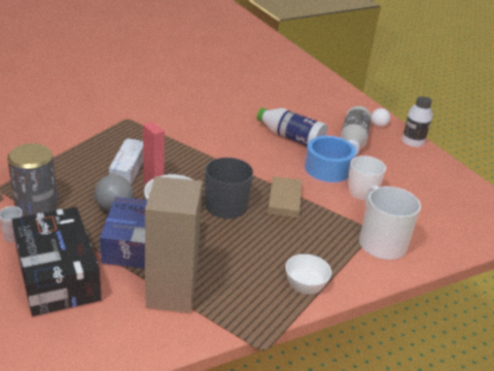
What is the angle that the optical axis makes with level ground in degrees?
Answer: 35
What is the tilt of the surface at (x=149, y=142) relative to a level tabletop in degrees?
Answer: 90
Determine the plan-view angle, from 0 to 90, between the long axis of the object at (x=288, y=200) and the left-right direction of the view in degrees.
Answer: 84
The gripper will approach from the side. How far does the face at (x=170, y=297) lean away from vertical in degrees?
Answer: 0
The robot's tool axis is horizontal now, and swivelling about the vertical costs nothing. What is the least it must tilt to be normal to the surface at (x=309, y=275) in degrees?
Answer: 89
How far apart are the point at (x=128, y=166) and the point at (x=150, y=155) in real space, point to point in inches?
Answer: 2.2
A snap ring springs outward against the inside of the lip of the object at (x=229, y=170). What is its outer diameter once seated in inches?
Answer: 3.1
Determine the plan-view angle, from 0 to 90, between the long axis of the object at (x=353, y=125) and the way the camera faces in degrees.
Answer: 10
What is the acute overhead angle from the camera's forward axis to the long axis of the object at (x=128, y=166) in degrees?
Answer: 5
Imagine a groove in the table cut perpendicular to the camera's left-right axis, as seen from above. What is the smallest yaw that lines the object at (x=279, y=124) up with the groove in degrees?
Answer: 60
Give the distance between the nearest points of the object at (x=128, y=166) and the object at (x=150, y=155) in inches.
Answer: 0.7
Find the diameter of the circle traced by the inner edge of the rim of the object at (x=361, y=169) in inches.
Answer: 2.4
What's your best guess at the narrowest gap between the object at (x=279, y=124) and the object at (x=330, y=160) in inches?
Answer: 0.4
